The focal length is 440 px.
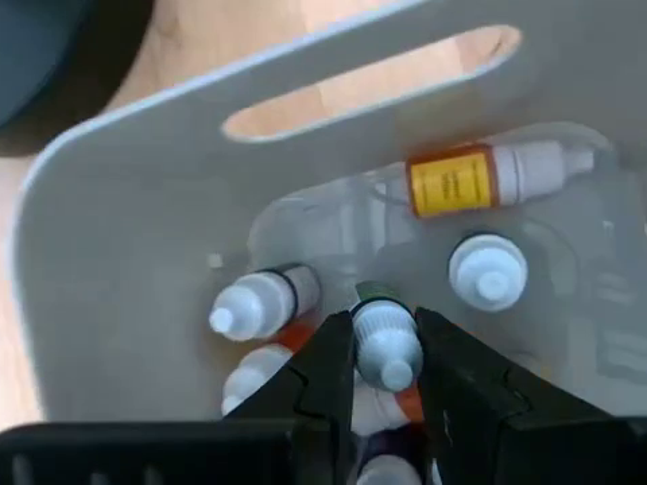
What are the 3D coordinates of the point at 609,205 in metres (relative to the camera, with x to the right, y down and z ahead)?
(0.078, -0.010, 0.115)

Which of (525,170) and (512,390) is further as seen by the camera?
(525,170)

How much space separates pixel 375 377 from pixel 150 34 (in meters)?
0.148

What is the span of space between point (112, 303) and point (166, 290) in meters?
0.015

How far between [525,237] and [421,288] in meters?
0.033

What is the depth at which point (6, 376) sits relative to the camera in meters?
0.189

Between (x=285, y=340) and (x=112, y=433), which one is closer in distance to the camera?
(x=112, y=433)

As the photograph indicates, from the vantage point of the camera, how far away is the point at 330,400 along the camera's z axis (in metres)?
0.063

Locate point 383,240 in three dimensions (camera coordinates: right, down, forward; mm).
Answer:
(17, -1, 126)

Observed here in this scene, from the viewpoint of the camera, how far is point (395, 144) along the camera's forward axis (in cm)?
11.0

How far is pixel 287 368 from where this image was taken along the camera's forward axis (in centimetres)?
7.4

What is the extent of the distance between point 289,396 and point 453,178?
0.071 meters

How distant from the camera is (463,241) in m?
0.112

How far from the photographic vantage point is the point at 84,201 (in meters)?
0.082

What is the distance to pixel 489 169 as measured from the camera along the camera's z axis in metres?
0.110

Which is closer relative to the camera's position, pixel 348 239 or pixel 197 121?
pixel 197 121

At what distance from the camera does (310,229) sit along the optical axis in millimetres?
126
